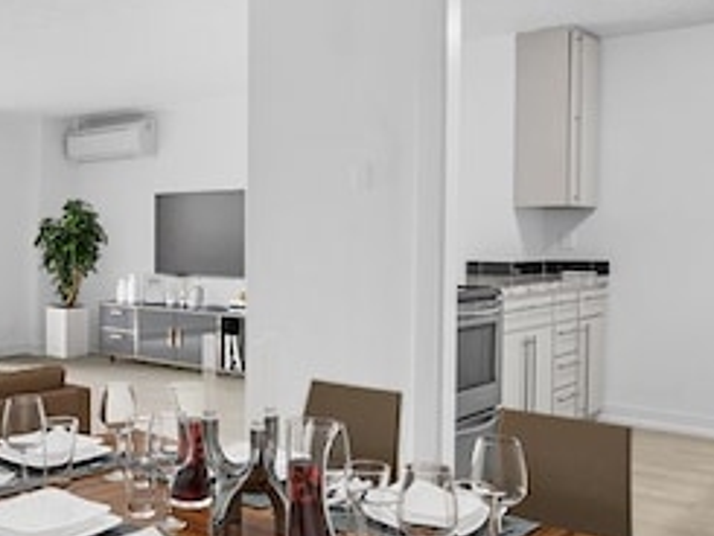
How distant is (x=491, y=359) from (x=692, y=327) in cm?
198

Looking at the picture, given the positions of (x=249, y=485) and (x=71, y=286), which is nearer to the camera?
(x=249, y=485)

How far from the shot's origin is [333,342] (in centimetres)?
397

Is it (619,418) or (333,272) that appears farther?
(619,418)

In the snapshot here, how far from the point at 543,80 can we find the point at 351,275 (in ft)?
8.96

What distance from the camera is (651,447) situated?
5777 mm

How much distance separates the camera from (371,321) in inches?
152

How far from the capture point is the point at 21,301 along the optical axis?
8614 mm

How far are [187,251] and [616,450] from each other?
6.23m

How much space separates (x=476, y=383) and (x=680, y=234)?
7.58 ft

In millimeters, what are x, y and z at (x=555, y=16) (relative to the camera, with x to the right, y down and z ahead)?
(1127, -1531, 5692)

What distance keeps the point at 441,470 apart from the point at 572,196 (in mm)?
4768

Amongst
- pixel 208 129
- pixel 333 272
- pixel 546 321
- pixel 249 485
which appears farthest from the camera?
pixel 208 129

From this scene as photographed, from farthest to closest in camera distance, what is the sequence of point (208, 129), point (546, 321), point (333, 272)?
point (208, 129) > point (546, 321) > point (333, 272)

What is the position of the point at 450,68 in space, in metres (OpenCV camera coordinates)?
(0.35, -0.81, 3.72)

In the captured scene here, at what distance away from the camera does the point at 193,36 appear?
17.5 feet

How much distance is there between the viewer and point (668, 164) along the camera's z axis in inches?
249

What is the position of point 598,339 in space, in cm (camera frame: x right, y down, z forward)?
(150, 45, 638)

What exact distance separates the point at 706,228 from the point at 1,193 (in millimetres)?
6075

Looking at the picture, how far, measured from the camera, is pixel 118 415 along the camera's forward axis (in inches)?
75.3

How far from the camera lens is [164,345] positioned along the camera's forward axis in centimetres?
795

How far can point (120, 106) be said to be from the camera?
8.07 m
